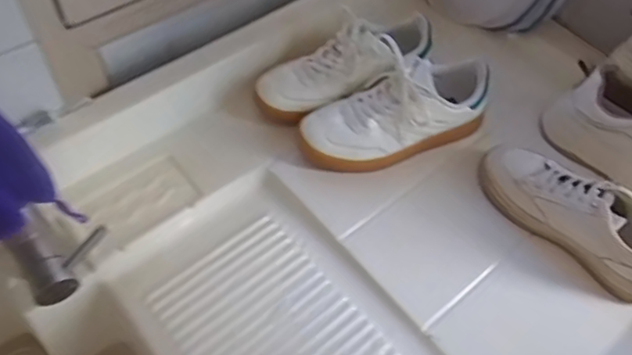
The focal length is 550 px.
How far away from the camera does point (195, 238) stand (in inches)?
24.22

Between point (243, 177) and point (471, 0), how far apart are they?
0.439 meters

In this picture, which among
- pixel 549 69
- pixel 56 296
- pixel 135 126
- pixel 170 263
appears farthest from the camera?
pixel 549 69

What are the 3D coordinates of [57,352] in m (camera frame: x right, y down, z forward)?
(-0.282, 0.191, 0.603)

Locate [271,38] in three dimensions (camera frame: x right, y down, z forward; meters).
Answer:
(-0.062, -0.193, 0.770)

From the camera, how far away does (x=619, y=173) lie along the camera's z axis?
66.5cm

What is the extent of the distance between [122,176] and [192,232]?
10.4cm

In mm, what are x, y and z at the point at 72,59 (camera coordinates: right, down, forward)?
(-259, -126, 588)

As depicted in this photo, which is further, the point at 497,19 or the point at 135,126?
the point at 497,19

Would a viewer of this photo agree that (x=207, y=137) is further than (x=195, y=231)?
Yes

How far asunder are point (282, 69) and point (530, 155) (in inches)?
12.37

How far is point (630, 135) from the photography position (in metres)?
0.622

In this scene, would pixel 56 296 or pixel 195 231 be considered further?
pixel 195 231

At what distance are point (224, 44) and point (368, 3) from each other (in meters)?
0.256

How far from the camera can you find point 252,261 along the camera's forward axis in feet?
2.006

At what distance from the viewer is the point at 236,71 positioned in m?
0.737

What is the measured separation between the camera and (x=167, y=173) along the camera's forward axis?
65.5 centimetres

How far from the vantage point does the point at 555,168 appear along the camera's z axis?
626 mm

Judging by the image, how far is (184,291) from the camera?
582 millimetres

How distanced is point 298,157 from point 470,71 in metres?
0.241

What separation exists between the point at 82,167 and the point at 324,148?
0.888 feet

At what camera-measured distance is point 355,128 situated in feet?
2.117

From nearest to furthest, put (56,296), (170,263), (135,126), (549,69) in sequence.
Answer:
(56,296)
(170,263)
(135,126)
(549,69)
